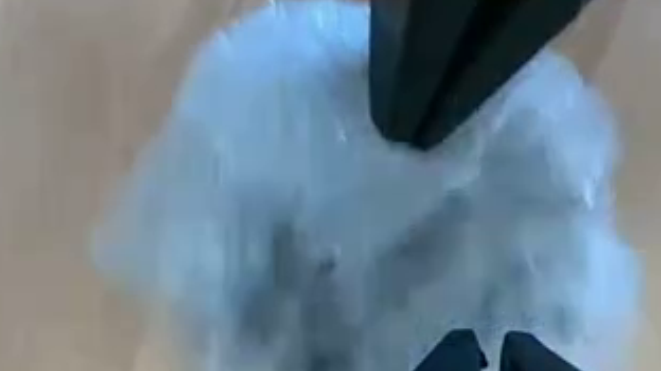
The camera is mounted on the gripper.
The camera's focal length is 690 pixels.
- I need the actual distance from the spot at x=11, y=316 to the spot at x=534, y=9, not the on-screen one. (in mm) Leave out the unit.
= 186
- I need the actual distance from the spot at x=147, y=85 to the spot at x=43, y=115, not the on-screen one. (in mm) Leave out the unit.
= 31
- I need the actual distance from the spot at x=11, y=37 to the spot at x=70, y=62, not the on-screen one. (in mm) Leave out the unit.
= 18
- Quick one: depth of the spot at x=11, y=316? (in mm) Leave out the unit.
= 220
